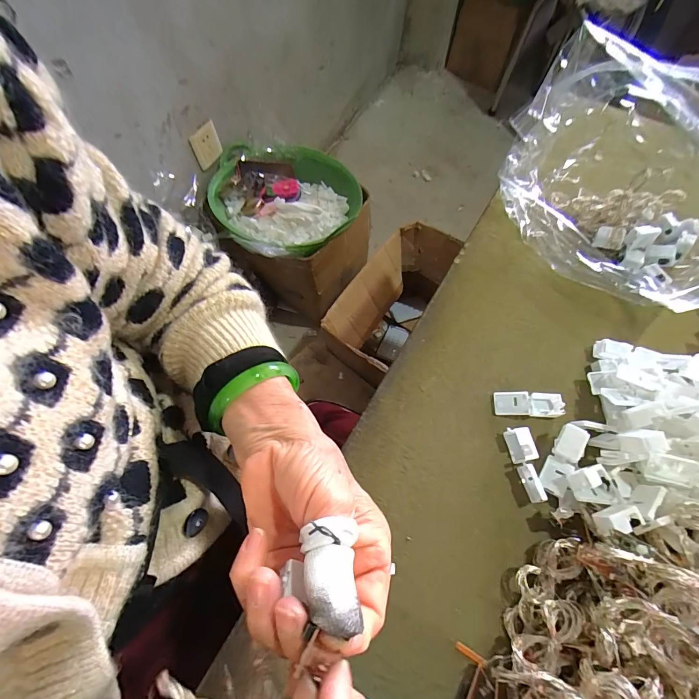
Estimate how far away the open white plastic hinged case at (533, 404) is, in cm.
30.1
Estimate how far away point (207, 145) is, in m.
0.891
